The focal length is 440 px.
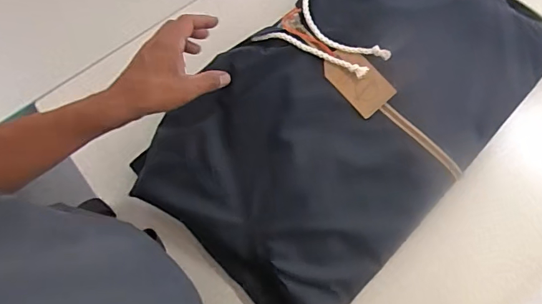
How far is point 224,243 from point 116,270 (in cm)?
20.1

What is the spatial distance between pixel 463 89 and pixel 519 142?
0.110 metres

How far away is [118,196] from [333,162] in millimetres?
284

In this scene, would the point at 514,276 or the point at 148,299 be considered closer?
the point at 148,299

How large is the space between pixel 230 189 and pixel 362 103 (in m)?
0.207

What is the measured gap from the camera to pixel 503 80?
56.8 centimetres

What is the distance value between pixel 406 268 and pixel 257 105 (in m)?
0.288

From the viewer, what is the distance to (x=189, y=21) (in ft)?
1.674

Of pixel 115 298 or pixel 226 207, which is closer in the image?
pixel 115 298

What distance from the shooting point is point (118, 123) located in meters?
0.460

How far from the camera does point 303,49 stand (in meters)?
0.596

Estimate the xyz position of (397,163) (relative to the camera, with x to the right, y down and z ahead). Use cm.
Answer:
(16.2, 1.5, 54.2)

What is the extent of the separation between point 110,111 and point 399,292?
40.0 cm

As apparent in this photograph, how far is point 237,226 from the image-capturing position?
553mm

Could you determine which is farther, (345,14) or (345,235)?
(345,14)

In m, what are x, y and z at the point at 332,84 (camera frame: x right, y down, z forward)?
(0.085, -0.093, 0.588)

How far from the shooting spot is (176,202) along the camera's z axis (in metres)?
0.570

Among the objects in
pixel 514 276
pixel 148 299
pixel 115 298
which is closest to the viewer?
pixel 115 298

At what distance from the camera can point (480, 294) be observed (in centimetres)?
53.3

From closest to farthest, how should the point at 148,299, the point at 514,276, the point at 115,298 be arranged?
the point at 115,298
the point at 148,299
the point at 514,276

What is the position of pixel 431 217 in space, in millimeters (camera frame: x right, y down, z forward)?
(215, 88, 565)

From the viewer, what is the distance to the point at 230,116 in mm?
581

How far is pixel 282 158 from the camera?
0.558m
